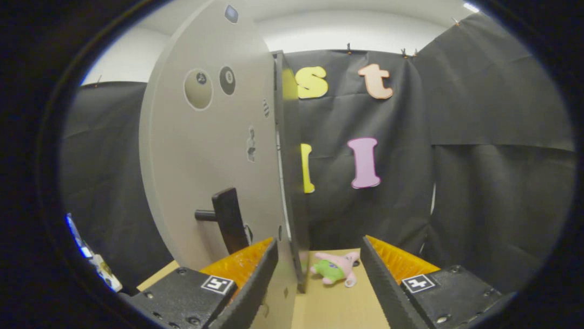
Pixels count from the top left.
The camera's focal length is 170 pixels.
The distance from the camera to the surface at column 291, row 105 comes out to 0.523 meters.
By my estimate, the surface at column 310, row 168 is 0.979 meters from the camera.
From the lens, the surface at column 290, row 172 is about 0.464 meters away.
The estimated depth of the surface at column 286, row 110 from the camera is 0.463 meters.
